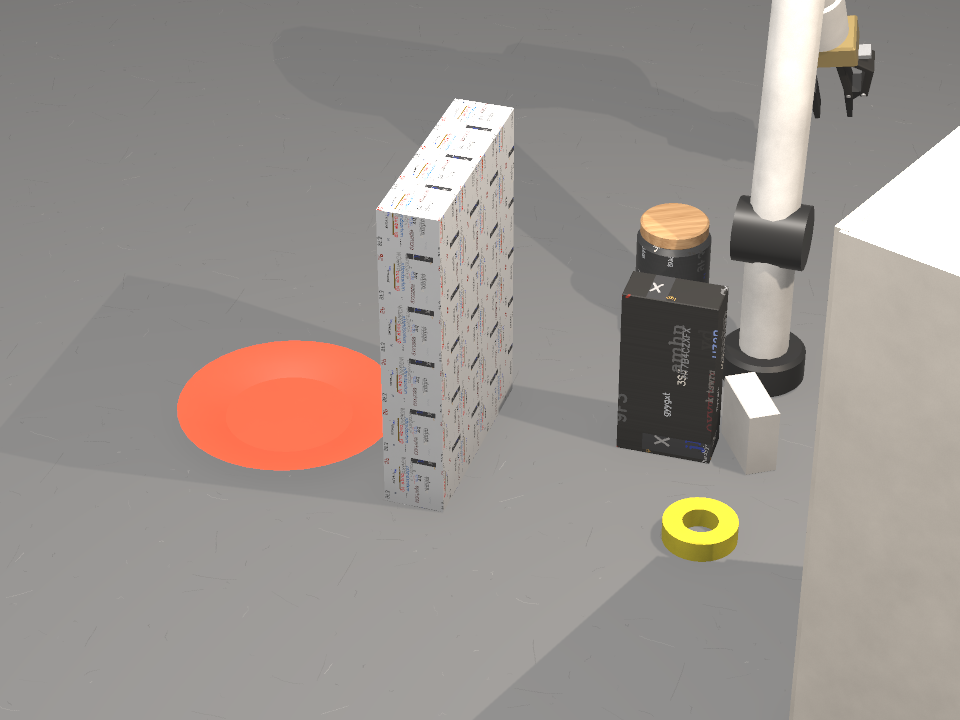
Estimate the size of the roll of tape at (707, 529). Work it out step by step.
Actual size ≈ 6.5 cm
Edges: (662, 527), (737, 531)
Size in pixels = sqrt((737 - 662)^2 + (531 - 527)^2) = 75 px
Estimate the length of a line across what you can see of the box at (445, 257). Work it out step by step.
Actual size ≈ 35.1 cm
Edges: (445, 113), (445, 509)
Size in pixels = 509 - 113 = 396 px
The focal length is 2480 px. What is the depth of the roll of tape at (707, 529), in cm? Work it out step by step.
Distance from the camera = focal length * actual size / size in pixels = 2480 * 6.5 / 75 = 214.9 cm
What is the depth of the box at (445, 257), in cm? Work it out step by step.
Distance from the camera = focal length * actual size / size in pixels = 2480 * 35.1 / 396 = 219.8 cm
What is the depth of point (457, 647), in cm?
205.6
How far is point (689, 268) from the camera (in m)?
2.389
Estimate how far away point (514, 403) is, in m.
2.340
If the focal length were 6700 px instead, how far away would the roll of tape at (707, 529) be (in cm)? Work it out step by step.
Distance from the camera = focal length * actual size / size in pixels = 6700 * 6.5 / 75 = 580.7 cm
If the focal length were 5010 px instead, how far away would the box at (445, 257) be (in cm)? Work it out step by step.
Distance from the camera = focal length * actual size / size in pixels = 5010 * 35.1 / 396 = 444.1 cm
